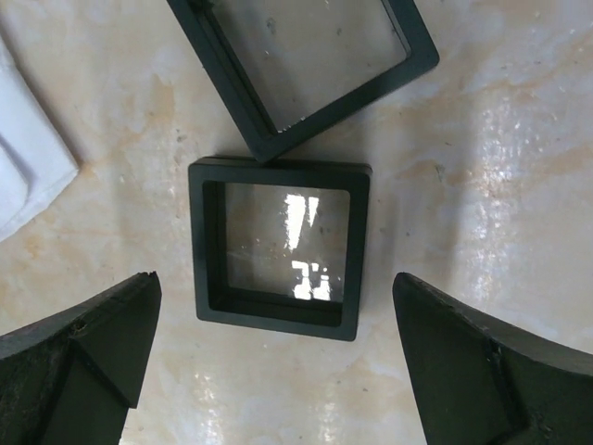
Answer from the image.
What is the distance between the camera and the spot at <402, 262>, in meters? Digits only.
0.168
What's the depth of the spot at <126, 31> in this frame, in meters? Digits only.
0.164
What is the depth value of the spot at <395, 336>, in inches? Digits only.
7.1
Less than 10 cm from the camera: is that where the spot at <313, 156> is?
No.
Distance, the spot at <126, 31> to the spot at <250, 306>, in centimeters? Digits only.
12.8
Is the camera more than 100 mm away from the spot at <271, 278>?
Yes.
